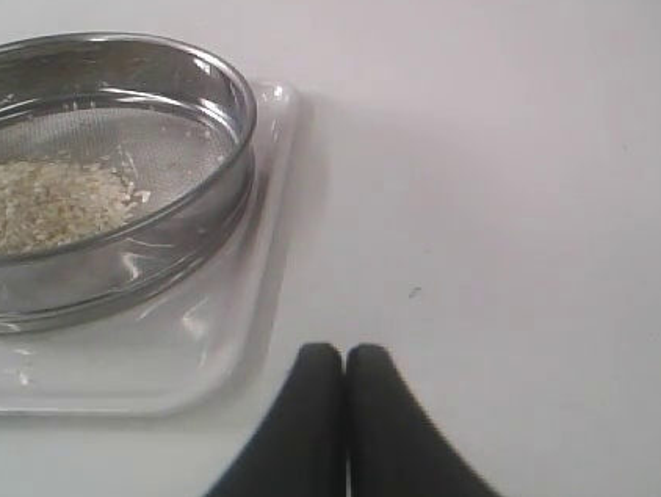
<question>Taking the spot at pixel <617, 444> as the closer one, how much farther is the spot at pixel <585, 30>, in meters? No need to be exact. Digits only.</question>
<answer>0.24</answer>
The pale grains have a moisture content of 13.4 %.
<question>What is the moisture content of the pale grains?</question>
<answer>The moisture content of the pale grains is 13.4 %.</answer>
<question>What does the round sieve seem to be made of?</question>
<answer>It seems to be made of shiny metal.</answer>
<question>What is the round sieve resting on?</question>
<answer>The sieve is resting on a white tray.</answer>
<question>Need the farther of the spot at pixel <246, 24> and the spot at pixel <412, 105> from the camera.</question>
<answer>spot at pixel <246, 24></answer>
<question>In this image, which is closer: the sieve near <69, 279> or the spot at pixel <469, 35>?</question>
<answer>sieve near <69, 279></answer>
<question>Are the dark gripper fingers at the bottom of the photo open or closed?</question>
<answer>Closed, tips together</answer>
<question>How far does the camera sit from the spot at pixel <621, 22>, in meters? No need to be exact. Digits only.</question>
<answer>0.53</answer>
